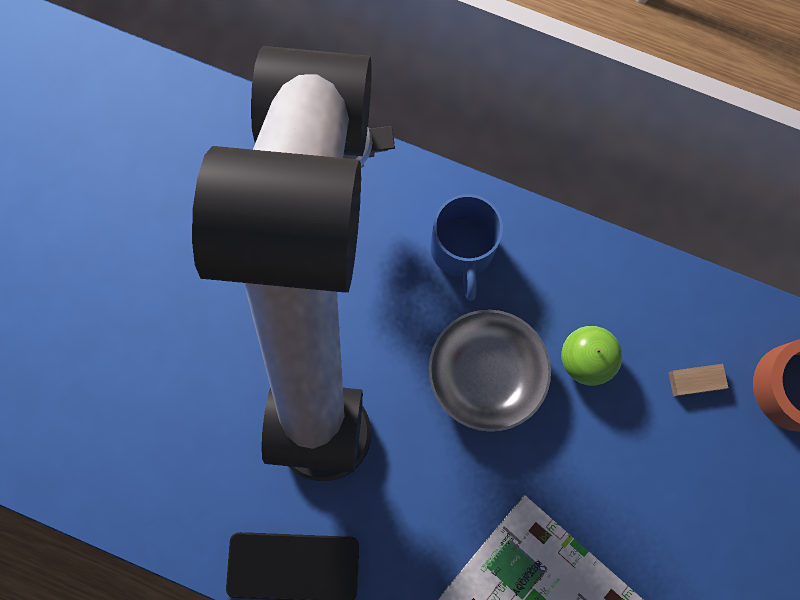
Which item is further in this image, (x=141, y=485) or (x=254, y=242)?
(x=141, y=485)

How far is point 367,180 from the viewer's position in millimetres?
1019

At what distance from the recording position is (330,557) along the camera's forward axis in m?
0.92

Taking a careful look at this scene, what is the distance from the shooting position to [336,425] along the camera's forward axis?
761mm

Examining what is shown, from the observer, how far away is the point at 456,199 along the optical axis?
0.94 metres

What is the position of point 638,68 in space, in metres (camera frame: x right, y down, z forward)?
(0.252, -0.245, 0.897)

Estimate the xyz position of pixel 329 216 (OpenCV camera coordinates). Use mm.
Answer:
(-39, -46, 464)

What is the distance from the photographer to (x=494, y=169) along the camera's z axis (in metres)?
1.31

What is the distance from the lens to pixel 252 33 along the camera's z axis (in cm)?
119.6

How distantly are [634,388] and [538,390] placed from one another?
0.385 ft

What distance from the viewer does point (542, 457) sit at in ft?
3.13

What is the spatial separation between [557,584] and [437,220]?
41.7cm

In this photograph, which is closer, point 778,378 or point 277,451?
point 277,451

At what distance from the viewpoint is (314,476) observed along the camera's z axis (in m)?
0.91

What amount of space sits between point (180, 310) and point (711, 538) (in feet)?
2.14

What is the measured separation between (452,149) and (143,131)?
478 millimetres

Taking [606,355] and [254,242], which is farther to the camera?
[606,355]

